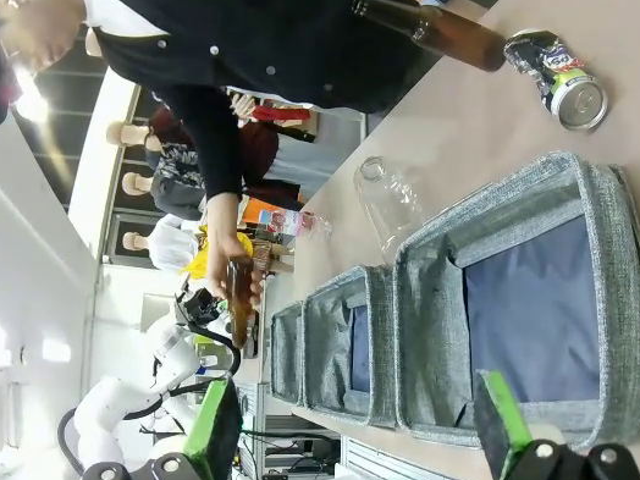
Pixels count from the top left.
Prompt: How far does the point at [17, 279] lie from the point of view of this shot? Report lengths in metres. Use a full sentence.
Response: Looking through the camera, the point at [17, 279] is about 2.854 m away.

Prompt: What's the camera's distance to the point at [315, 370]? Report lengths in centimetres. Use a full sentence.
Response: The point at [315, 370] appears at a camera distance of 81.5 cm.

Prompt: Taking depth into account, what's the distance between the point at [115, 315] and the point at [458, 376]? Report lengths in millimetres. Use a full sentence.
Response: Taking depth into account, the point at [115, 315] and the point at [458, 376] are 5268 mm apart.

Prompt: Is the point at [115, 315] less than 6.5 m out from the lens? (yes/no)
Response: yes

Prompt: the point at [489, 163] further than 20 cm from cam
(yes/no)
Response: yes

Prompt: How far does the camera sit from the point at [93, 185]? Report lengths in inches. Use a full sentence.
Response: The distance from the camera to the point at [93, 185] is 180.8 in.

